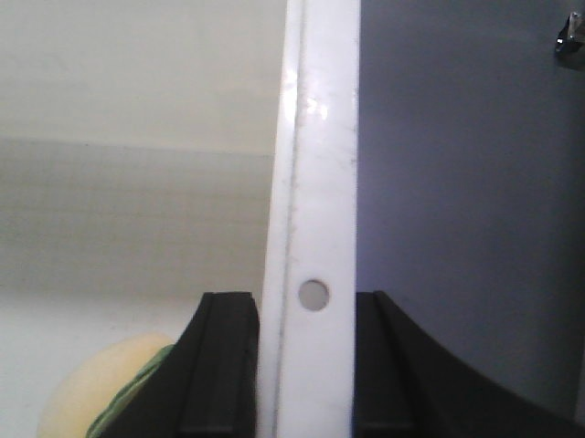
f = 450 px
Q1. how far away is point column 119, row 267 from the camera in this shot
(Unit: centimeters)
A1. Around 57.3 cm.

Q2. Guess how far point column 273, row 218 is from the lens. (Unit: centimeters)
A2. Maybe 10.9 cm.

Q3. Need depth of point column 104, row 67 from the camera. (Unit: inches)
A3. Point column 104, row 67 sits about 11.8 in away.

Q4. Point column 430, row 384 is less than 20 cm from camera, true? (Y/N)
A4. Y

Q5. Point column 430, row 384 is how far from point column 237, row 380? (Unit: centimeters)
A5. ~3.3 cm

